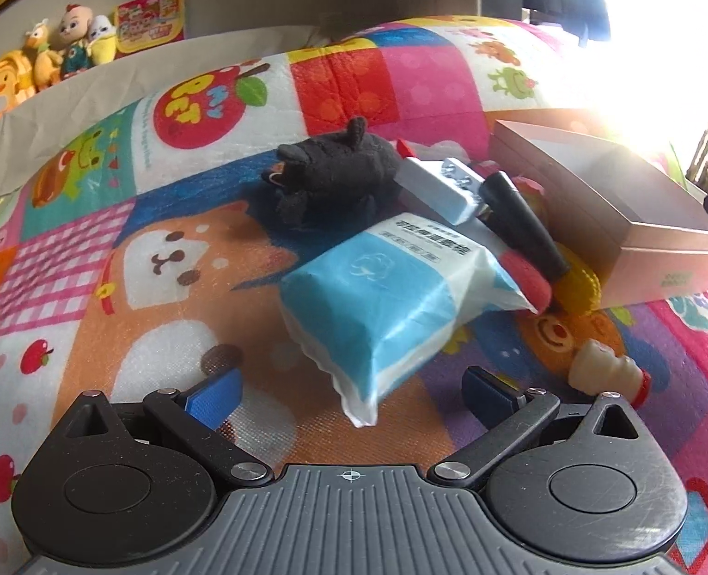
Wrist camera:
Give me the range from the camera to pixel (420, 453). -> Somewhere near 13cm.
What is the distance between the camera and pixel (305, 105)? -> About 32cm from the camera.
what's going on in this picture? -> a robot gripper is facing a pile of toys and other small items, including a soft packet and an open box, on a colourful cartoon mat.
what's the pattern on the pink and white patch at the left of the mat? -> it's a gingham check.
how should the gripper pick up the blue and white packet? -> gently, without squashing it
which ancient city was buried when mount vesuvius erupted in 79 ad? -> pompeii was buried under ash, along with nearby towns like herculaneum.
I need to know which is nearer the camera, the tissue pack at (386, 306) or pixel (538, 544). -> Pixel (538, 544) sits closer.
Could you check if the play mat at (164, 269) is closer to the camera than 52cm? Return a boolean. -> true
